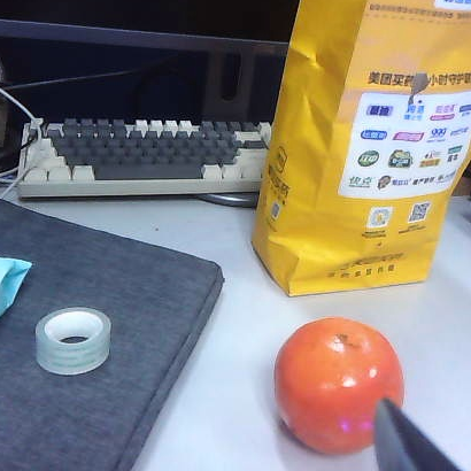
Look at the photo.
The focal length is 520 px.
What direction, left or right, puts the gripper in line with the bag at column 404, row 43?

right

Advance the TCP 500mm along its approach direction: would it remain short of the bag at column 404, row 43? True or false?

false

